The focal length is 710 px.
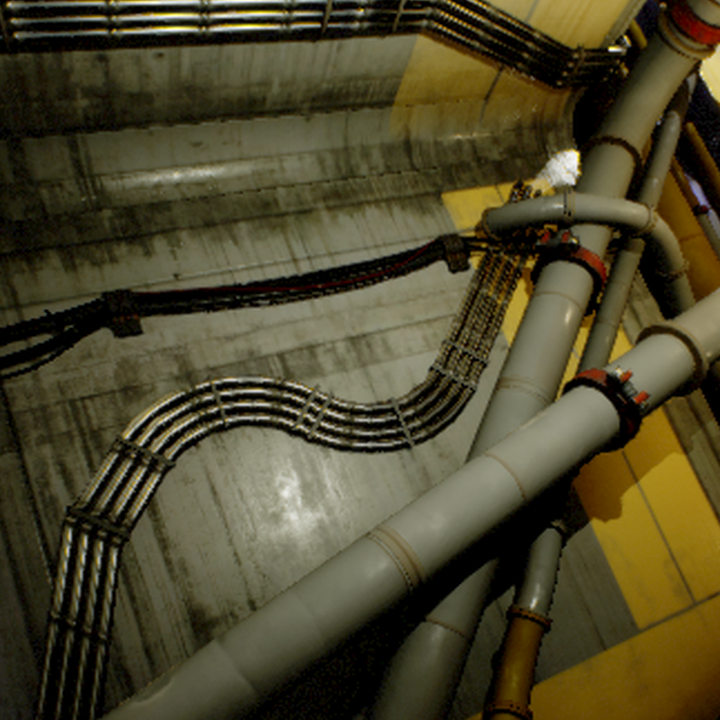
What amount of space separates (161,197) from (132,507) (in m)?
2.72

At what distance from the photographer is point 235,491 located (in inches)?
213

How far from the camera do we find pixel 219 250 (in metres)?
6.32

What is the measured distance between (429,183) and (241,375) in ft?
9.40

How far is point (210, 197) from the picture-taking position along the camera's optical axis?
6543 mm

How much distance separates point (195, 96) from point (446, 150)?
257cm

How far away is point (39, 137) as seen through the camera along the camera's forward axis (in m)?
5.90

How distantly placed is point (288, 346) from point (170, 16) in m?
2.42

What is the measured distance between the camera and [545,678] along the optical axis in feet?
17.3

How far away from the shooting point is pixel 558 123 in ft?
26.1

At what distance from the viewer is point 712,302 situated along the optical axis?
5920 mm

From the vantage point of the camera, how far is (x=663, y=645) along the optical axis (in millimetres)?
5634

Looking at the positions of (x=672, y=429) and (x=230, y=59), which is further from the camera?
(x=672, y=429)

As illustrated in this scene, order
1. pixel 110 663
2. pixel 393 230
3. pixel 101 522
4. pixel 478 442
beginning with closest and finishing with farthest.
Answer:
pixel 110 663, pixel 101 522, pixel 478 442, pixel 393 230

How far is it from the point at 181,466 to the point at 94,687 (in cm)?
162

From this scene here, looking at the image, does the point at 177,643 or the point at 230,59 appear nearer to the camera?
the point at 177,643

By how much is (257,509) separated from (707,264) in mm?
5294

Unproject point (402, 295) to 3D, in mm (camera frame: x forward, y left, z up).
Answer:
(6582, -404, 540)

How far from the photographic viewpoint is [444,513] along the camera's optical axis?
4409 mm

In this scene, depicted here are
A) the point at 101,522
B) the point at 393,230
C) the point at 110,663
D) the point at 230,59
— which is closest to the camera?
the point at 110,663

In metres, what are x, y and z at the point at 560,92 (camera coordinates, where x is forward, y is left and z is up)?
(7.71, -2.11, 2.72)

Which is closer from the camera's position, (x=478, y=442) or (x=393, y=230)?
(x=478, y=442)

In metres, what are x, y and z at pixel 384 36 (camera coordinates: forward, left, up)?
(6.21, -0.23, 2.57)
